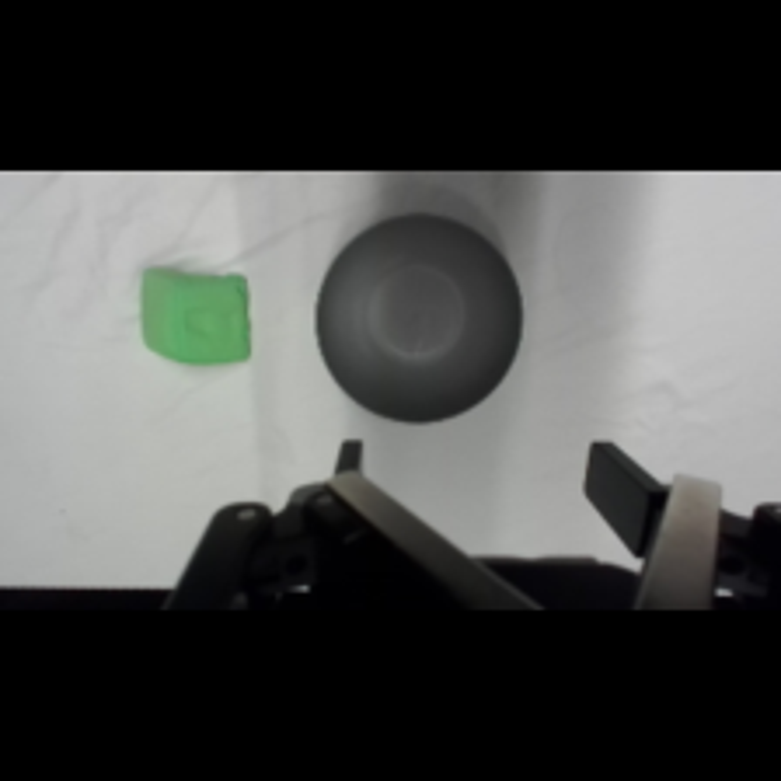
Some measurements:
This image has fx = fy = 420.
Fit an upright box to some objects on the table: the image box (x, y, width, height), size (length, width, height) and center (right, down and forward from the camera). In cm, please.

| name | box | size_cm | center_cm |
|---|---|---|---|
| green block | [143, 268, 108, 98] | [9.2, 8.3, 4.6] | [-18.4, -6.9, 39.9] |
| dark gray bowl | [317, 216, 206, 206] | [17.4, 17.3, 4.9] | [2.6, -6.4, 39.6] |

